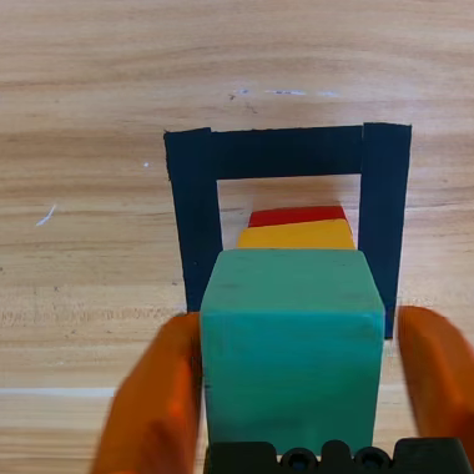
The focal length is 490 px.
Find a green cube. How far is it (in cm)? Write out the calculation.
Position in the image: (291, 316)
Edges: (202, 351), (382, 351)
Span in the image = 382 − 202 = 180 px
Physical span ≈ 4.1 cm
Depth = focal length × physical span / span in the image = 490 × 4.1 / 180 = 11.2 cm
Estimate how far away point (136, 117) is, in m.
0.203
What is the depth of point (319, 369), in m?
0.113
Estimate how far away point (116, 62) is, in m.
0.194
